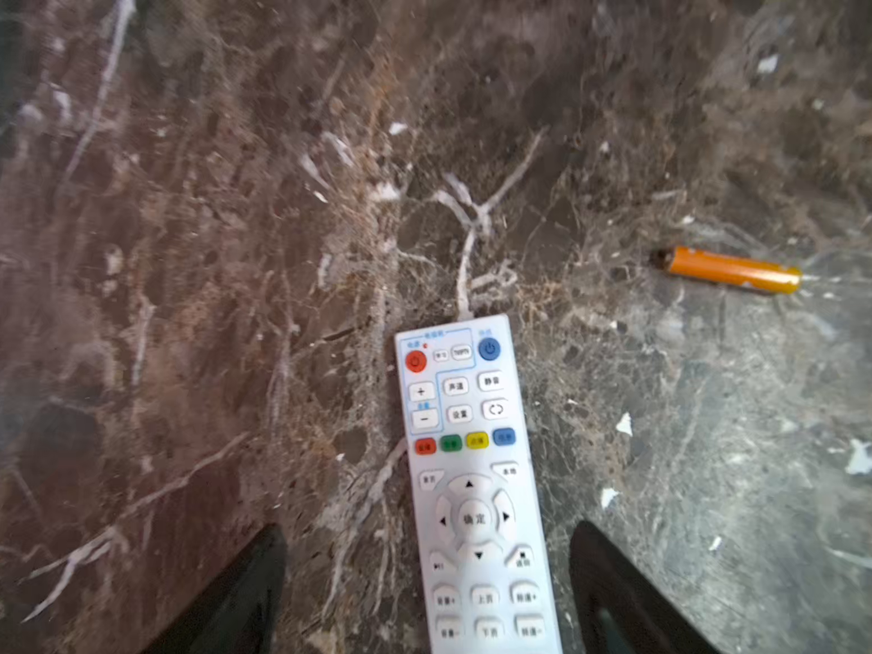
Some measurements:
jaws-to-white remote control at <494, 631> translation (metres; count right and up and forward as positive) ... 0.03, -0.07, 0.02
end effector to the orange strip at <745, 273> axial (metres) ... 0.07
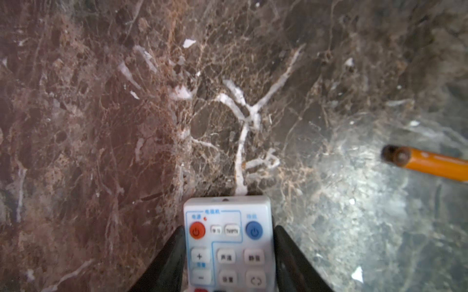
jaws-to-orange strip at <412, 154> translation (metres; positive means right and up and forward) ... 0.09, 0.05, 0.01
